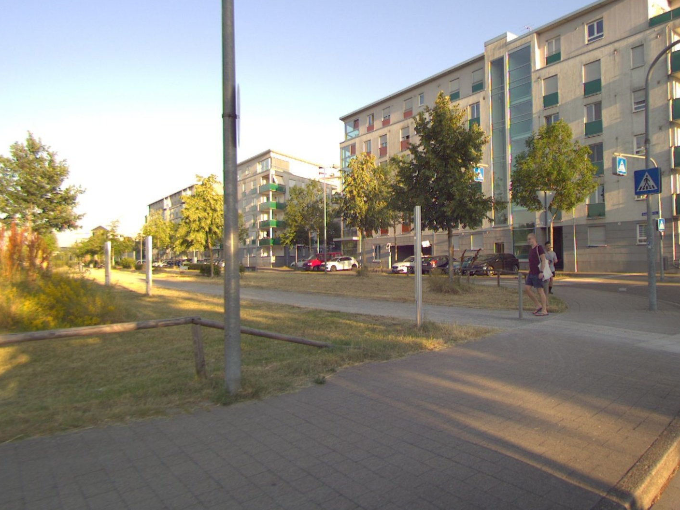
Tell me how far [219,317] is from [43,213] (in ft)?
56.1

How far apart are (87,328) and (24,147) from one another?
55.7ft

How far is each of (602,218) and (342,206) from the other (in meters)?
19.2

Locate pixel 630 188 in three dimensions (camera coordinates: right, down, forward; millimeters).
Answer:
(19233, -4236, 30942)

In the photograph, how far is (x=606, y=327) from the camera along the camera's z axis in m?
8.28

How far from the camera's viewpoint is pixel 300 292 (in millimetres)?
17872

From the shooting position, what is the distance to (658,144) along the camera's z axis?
2947 centimetres

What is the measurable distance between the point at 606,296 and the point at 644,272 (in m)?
17.9

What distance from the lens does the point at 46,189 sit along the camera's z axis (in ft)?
69.6

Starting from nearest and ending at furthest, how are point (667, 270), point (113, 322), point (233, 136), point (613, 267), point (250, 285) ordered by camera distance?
point (233, 136) < point (113, 322) < point (250, 285) < point (667, 270) < point (613, 267)

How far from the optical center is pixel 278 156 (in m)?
79.5

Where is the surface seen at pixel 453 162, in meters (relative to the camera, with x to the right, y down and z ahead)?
(3.84, -3.00, 15.92)

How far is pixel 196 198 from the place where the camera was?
102 feet

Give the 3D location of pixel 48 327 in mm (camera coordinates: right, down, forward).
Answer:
(-4893, 1158, 8261)

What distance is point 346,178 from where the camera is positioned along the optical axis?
984 inches

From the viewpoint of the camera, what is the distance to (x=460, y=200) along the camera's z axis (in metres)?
15.1

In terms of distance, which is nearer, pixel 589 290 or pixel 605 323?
pixel 605 323

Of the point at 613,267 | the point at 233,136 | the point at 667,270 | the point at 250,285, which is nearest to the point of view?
the point at 233,136

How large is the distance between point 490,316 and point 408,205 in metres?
7.08

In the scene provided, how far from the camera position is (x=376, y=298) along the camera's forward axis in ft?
48.8

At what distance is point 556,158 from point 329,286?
1910 cm

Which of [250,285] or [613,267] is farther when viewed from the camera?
[613,267]

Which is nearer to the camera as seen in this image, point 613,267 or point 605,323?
point 605,323
